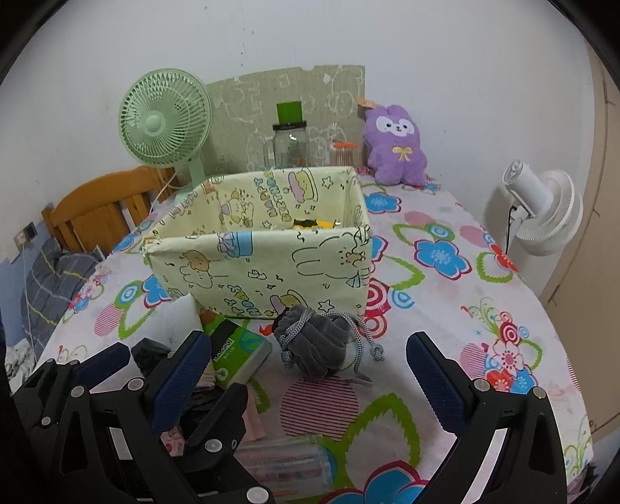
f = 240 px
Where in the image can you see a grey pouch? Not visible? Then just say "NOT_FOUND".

[313, 345]

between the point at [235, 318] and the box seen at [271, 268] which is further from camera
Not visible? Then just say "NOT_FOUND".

point at [235, 318]

